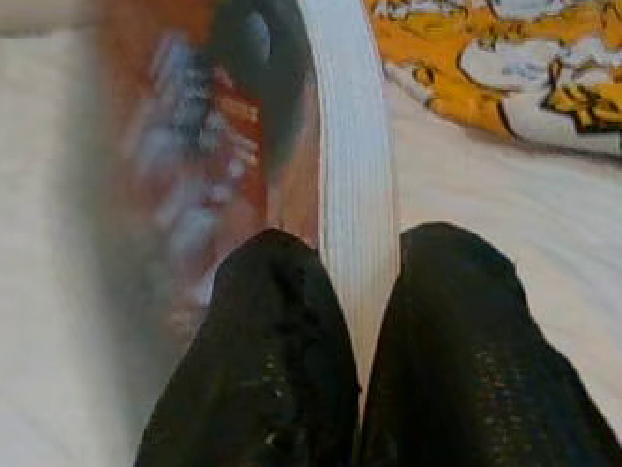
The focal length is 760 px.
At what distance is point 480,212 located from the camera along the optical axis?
606mm

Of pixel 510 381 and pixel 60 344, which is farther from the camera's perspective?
pixel 60 344

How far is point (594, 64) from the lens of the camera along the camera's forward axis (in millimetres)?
837

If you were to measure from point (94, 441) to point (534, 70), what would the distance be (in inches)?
25.49

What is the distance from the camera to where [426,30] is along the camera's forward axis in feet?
3.30

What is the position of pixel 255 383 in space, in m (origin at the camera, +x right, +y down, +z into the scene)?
(-0.005, 0.013, 0.067)

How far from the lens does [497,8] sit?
1.10 meters

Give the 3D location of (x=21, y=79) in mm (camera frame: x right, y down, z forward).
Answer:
(-356, -188, 912)

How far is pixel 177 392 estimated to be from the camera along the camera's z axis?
0.07m

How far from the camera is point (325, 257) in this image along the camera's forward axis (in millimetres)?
87

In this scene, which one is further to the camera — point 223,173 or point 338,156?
point 223,173

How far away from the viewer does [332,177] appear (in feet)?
0.30

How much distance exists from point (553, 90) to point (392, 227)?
2.147 ft

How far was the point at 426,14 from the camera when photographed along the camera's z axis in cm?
107.8

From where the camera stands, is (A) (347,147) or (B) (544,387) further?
(A) (347,147)

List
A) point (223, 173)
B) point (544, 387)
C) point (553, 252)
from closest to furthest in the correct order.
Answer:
point (544, 387), point (223, 173), point (553, 252)

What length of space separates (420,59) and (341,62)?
82.2 cm

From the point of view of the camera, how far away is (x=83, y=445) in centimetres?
39.7

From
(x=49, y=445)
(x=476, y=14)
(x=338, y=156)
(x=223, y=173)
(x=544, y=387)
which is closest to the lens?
(x=544, y=387)

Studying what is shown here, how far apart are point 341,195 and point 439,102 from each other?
0.71 m

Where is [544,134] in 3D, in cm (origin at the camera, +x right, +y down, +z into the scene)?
(20.9, -8.9, 68.4)

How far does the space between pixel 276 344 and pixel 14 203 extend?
0.61m

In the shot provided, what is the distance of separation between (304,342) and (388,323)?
0.01 metres
